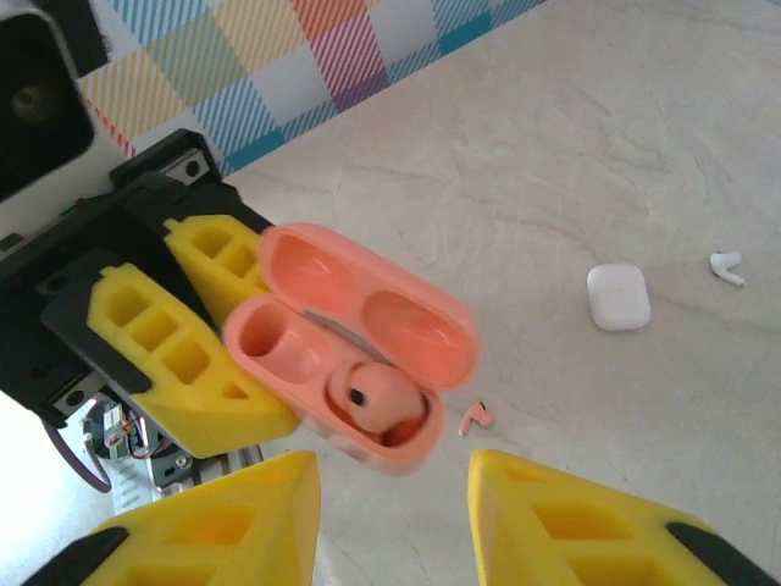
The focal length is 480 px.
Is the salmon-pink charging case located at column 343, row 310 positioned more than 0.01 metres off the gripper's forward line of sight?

Yes.

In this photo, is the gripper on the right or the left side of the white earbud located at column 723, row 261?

Left.

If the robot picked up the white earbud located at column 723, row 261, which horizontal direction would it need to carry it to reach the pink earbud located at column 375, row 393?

Left.

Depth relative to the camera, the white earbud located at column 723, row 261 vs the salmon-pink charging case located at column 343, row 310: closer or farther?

Farther.

